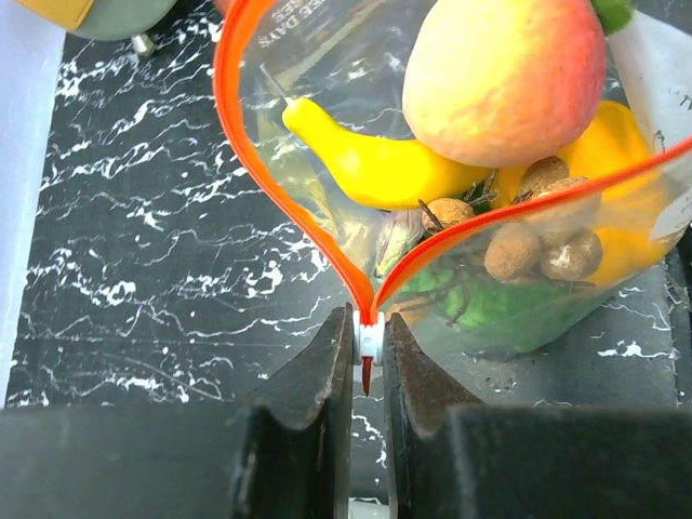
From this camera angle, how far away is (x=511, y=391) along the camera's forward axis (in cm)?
32.8

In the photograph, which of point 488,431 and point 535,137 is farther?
point 535,137

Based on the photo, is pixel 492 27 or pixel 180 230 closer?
pixel 492 27

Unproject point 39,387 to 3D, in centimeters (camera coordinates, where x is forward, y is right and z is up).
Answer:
(56.1, -35.6, -15.0)

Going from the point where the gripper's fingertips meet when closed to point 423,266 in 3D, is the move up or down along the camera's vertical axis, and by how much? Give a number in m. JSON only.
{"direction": "up", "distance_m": 0.018}

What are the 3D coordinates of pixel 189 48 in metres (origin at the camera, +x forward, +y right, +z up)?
(0.559, -0.182, 0.248)

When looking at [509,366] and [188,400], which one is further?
[188,400]

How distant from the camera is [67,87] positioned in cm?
65.5

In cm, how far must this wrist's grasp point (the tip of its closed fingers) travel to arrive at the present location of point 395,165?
7.4

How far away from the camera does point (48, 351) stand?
1.860 ft

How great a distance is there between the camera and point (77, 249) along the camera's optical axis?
1.898 feet

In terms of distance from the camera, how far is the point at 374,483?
361mm

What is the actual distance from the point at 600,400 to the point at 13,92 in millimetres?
772

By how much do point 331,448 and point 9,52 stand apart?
0.787 m

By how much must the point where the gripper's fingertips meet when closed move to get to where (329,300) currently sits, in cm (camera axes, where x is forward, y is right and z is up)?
(26.2, -2.2, -1.5)

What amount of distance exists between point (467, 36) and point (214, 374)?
389 mm

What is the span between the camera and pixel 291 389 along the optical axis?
0.281 ft

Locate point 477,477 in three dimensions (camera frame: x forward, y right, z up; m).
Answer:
(0.029, 0.009, -0.014)

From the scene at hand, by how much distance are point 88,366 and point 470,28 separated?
1.769 ft

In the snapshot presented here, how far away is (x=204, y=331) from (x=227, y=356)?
0.038m

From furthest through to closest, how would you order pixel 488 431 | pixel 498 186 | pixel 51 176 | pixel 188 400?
pixel 51 176
pixel 188 400
pixel 498 186
pixel 488 431

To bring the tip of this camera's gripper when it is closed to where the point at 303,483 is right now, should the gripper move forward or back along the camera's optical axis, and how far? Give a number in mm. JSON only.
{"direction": "back", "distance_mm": 97}

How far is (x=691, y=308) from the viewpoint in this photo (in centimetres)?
29.0

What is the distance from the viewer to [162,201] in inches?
20.78

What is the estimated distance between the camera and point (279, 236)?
17.60 inches

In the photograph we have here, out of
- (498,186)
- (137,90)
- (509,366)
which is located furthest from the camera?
(137,90)

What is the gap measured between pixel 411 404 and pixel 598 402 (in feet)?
0.941
